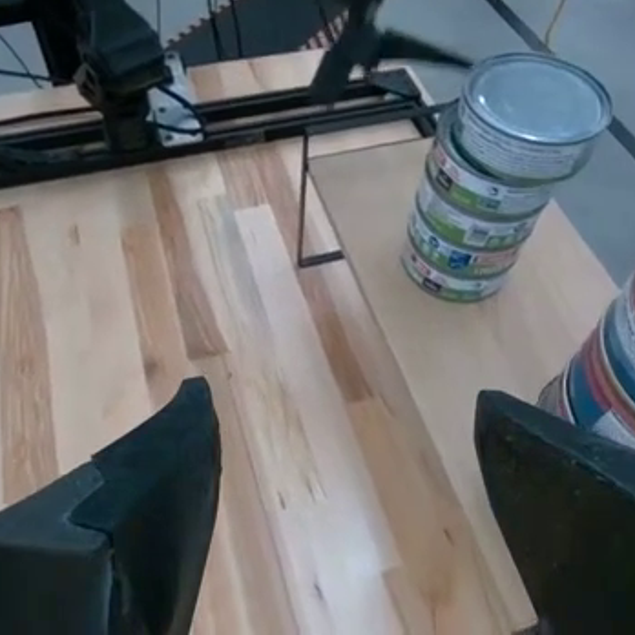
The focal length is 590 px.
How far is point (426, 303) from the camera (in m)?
0.451
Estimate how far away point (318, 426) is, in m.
0.550
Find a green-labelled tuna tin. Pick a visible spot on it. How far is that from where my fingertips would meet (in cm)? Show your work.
Where the fingertips would meet: pixel (357, 412), depth: about 10.9 cm
Green-labelled tuna tin: pixel (475, 263), depth: about 41.2 cm
Ahead = object depth - fingertip depth = 41.2 - 10.9 = 30.3 cm
Right of the fingertips: about 11.2 cm
Down from the fingertips: about -5.2 cm
Straight-line distance = sqrt(ahead^2 + right^2 + down^2) = sqrt(30.3^2 + 11.2^2 + (-5.2)^2) = 32.7 cm
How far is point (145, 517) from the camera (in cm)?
6.6
